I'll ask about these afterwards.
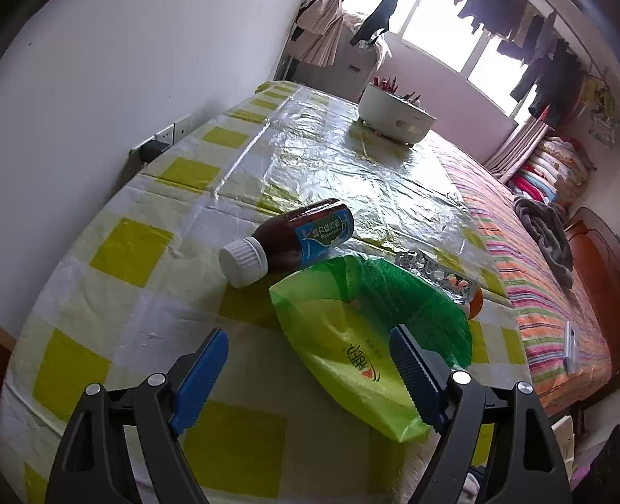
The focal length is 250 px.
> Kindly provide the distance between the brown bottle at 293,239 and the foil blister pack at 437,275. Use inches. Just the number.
5.7
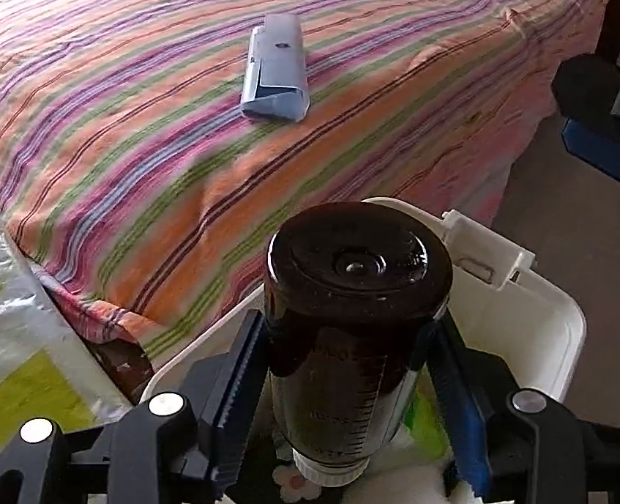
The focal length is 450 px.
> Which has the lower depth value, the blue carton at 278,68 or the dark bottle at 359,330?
dark bottle
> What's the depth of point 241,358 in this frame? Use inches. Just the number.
3.7
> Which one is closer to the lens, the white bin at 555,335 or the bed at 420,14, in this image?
white bin
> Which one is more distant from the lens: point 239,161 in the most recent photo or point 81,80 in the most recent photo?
point 81,80 in the most recent photo
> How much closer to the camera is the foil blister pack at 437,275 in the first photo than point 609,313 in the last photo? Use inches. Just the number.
28.0
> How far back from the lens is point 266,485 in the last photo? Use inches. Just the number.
10.6
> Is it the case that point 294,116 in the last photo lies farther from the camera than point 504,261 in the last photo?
Yes.
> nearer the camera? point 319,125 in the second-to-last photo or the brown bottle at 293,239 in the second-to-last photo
brown bottle at 293,239 in the second-to-last photo
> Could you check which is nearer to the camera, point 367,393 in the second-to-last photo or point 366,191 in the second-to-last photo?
point 367,393 in the second-to-last photo
